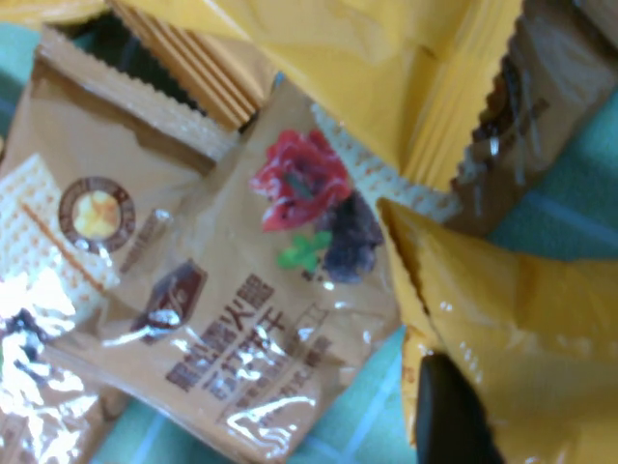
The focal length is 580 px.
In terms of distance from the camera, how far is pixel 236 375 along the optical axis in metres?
0.132

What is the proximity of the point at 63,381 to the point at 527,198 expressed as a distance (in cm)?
12.0

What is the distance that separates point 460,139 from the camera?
0.106 metres

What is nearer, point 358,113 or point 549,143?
point 358,113

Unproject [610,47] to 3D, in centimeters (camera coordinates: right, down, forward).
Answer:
(6.3, -4.1, 12.3)

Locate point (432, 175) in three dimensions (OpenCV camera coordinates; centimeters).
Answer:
(2.3, -1.3, 11.0)

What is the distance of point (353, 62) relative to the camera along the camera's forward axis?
0.098 meters

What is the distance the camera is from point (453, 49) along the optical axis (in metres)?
0.103

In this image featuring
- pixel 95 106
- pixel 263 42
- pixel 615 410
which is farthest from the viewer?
pixel 95 106

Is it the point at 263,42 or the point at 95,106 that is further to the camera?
the point at 95,106

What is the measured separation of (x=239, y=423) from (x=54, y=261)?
0.058 metres

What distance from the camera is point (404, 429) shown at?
14.9 cm

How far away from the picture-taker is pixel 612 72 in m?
0.125

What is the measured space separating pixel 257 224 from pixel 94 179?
43 millimetres

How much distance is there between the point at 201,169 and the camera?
0.444 ft

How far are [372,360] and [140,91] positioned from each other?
85 mm

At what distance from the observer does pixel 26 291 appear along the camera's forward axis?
0.142 metres

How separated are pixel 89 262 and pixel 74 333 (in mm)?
17

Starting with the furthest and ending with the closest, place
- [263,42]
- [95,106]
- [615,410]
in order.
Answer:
[95,106]
[615,410]
[263,42]

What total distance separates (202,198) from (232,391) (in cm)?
4.4

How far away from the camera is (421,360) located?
0.115 m

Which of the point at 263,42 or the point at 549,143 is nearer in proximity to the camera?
the point at 263,42

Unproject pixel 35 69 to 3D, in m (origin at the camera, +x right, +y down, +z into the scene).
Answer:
(-0.064, -0.041, 0.139)
